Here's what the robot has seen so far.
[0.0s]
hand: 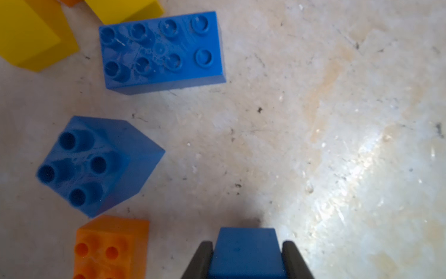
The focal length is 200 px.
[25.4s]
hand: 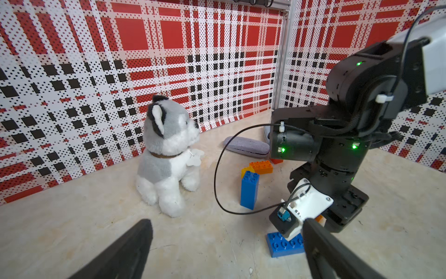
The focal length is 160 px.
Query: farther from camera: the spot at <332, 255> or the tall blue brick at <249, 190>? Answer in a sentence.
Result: The tall blue brick at <249, 190> is the more distant one.
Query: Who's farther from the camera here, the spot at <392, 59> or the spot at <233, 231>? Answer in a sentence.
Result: The farther one is the spot at <233, 231>.
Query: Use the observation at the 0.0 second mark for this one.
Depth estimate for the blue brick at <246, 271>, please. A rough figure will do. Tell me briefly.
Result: 7 cm, roughly.
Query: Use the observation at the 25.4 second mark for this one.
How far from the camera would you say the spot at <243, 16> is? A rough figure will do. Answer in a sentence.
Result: I'd estimate 62 cm.
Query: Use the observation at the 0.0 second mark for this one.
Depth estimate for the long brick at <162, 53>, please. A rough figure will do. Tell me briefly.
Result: Somewhere near 11 cm.
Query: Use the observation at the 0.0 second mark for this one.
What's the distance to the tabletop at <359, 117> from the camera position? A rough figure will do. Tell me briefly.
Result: About 12 cm.
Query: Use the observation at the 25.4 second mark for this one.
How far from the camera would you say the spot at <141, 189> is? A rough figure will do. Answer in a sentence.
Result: I'd estimate 37 cm.
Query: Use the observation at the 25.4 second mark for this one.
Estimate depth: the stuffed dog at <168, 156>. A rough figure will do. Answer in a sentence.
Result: The depth is 33 cm.
